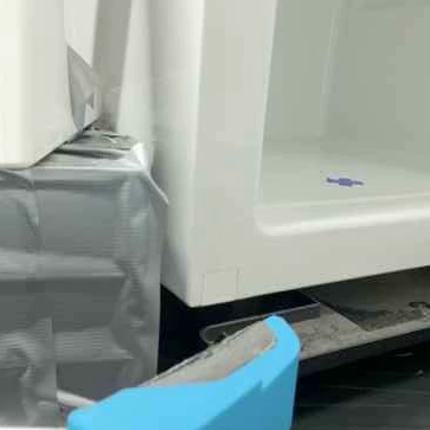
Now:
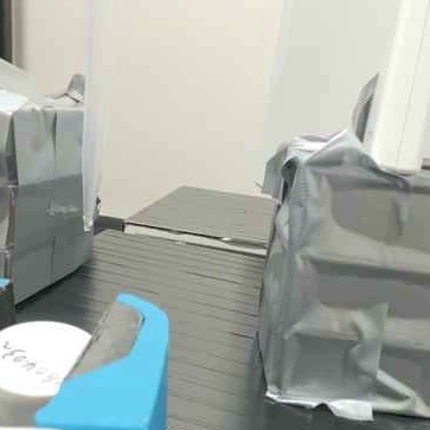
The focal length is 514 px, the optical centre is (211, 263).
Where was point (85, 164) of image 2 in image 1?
out of view
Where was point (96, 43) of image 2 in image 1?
out of view
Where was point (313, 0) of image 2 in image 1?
out of view
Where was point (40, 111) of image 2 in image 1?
out of view
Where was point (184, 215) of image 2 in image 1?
out of view
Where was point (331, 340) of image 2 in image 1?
out of view
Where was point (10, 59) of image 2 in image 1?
out of view
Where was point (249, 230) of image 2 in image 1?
hidden
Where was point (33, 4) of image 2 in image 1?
out of view
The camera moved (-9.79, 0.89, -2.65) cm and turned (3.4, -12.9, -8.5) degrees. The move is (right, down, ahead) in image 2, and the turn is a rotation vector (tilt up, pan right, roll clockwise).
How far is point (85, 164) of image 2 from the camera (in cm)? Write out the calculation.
In image 1: out of view, so can't triangulate
Depth ~ 25.6 cm
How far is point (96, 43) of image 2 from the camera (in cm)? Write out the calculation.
In image 1: out of view, so can't triangulate
Depth ~ 24.3 cm
